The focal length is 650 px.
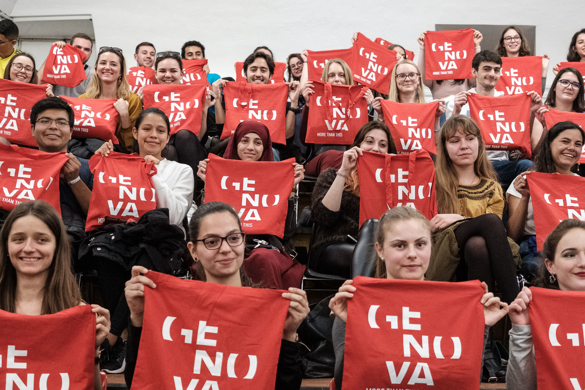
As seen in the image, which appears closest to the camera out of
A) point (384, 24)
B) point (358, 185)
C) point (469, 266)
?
point (469, 266)

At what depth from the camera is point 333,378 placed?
9.86 ft

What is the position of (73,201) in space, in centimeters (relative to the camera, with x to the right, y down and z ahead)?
(-146, 4, 440)

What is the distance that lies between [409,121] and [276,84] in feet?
4.47

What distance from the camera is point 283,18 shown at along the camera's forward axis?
10.2 m

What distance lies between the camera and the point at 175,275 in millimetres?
3752

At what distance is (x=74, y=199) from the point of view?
4.41m

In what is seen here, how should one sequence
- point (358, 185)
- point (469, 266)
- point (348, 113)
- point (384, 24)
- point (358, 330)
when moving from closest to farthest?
1. point (358, 330)
2. point (469, 266)
3. point (358, 185)
4. point (348, 113)
5. point (384, 24)

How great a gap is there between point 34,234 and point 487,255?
224 cm

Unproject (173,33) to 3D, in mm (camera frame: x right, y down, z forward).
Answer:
(-1830, -2497, 10189)

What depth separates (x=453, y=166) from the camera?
167 inches

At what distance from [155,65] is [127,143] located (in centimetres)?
151

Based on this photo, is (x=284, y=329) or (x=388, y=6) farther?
(x=388, y=6)

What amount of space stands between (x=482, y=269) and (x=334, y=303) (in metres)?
1.08

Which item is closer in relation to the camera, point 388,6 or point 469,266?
point 469,266

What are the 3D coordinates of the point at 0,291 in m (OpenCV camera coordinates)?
(-1.27, 0.42, 2.87)

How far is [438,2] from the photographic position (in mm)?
10111

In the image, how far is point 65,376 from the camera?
2.60 meters

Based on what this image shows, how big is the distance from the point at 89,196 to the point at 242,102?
2221 millimetres

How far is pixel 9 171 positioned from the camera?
4.20 meters

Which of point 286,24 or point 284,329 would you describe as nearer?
point 284,329

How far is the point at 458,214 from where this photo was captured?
395 cm

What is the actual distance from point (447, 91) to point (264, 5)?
416 centimetres
